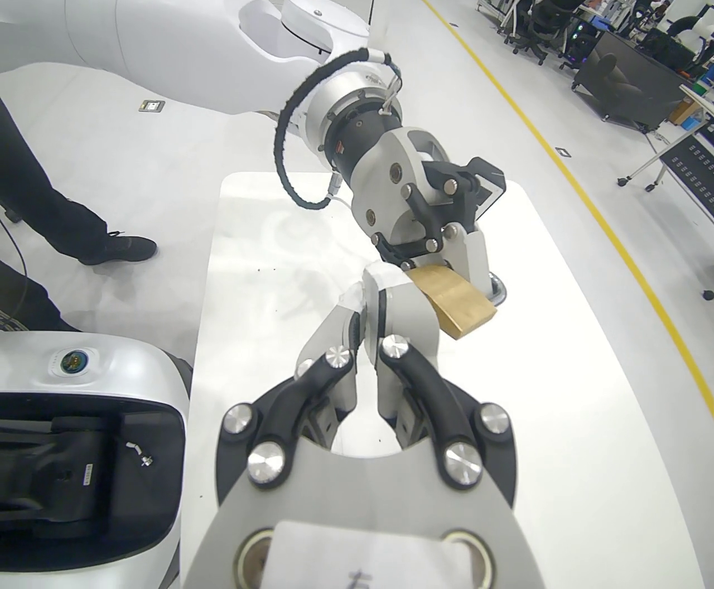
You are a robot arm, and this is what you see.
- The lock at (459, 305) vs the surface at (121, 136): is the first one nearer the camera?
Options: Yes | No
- Yes
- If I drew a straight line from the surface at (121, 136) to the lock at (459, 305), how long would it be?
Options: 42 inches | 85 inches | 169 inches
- 85 inches
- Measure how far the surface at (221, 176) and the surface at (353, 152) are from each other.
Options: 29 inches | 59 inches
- 59 inches
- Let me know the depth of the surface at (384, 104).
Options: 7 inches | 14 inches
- 7 inches
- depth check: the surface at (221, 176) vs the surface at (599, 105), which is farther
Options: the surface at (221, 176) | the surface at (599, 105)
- the surface at (599, 105)
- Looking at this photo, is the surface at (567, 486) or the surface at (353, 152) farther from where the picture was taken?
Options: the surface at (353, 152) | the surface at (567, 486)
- the surface at (567, 486)
